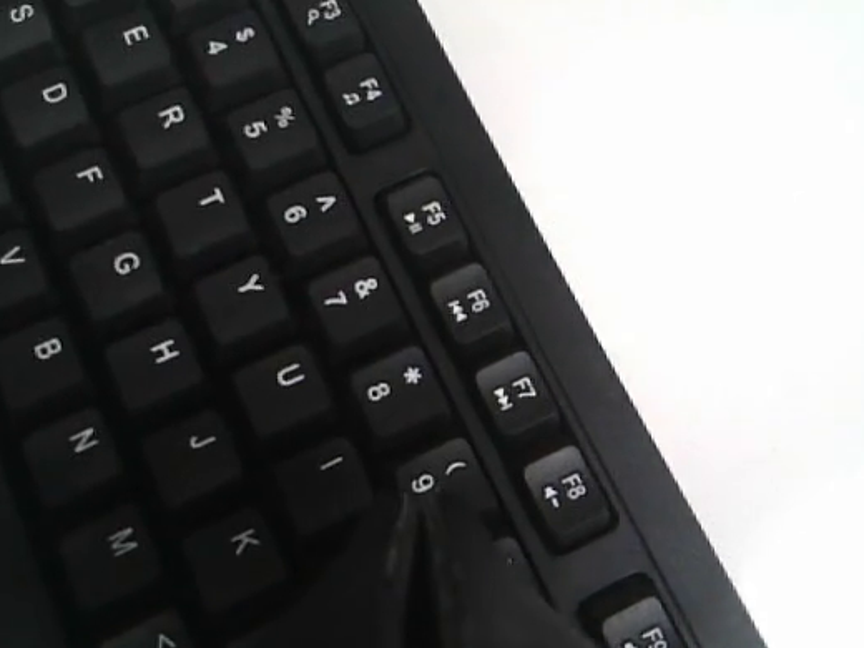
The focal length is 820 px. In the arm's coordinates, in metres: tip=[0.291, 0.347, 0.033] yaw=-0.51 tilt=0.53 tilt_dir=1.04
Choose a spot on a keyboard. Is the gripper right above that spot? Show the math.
Keyboard: at (233, 314)
Where the gripper would land: (412, 583)
Offset right in the image ≈ -0.034 m
Offset up in the image ≈ 0.048 m
Image right, in the arm's axes = (cos(yaw), sin(yaw)) = (cos(-0.51), sin(-0.51)) = (0.873, -0.488)
Image up, in the arm's axes = (-sin(yaw), cos(yaw)) = (0.488, 0.873)
Move = offset right * image right + offset up * image up = -0.034 * (0.873, -0.488) + 0.048 * (0.488, 0.873) = (-0.006, 0.058) m
New position = tip + move = (0.291, 0.347) + (-0.006, 0.058) = (0.285, 0.405) m
Distance to move = sqrt((-0.006)^2 + 0.058^2) = 0.058 m
Lined up (within 0.02 m)? 0.058 >= 0.02, so no
